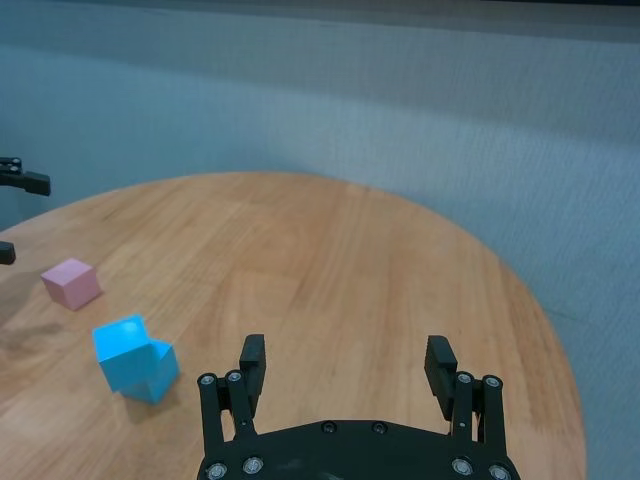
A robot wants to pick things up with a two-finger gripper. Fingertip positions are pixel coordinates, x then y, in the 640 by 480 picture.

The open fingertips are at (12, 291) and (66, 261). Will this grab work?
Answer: No

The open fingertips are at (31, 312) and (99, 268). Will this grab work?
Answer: Yes

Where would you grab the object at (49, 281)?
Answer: [[42, 294], [109, 287]]

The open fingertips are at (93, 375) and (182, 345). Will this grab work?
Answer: Yes

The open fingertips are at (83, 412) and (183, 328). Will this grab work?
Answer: Yes

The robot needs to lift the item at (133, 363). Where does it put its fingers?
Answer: [[103, 407], [166, 331]]

